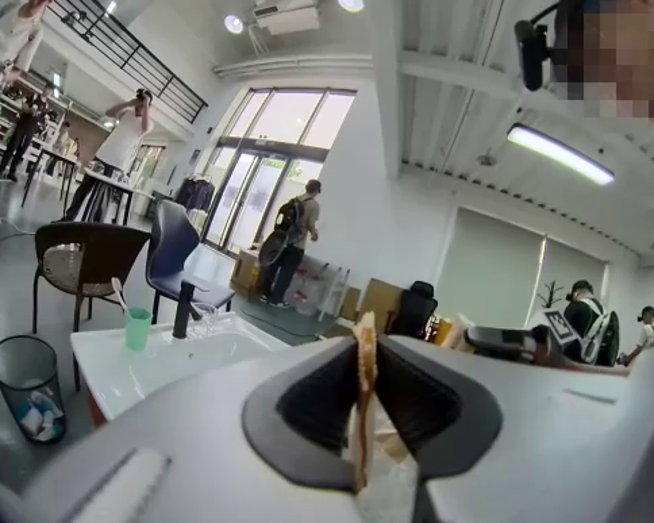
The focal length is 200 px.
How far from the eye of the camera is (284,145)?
397.1 centimetres

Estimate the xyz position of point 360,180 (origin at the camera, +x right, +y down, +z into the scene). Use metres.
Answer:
(0.529, -1.352, 3.200)

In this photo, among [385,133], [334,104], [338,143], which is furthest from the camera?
[334,104]

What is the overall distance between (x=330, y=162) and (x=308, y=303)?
241.3 cm

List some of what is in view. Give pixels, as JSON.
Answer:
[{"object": "pack", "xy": [364, 391]}, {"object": "cup", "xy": [138, 329]}]

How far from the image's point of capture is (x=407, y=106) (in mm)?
1647

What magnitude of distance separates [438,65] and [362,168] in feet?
7.298

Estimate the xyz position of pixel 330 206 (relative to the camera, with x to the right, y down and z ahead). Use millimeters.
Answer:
(44, -921, 3329)

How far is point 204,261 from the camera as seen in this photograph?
3445mm

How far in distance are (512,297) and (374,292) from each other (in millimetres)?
2274

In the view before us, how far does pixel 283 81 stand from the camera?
4.098 meters

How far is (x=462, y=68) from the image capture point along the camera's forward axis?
0.925 metres

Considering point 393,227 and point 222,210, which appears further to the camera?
point 222,210

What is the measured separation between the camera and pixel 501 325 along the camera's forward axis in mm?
2488

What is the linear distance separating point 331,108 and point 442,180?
293.9 centimetres

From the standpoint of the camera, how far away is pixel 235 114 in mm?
4641

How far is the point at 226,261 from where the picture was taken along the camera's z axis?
3.874 metres

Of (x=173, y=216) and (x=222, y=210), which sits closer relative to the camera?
(x=173, y=216)
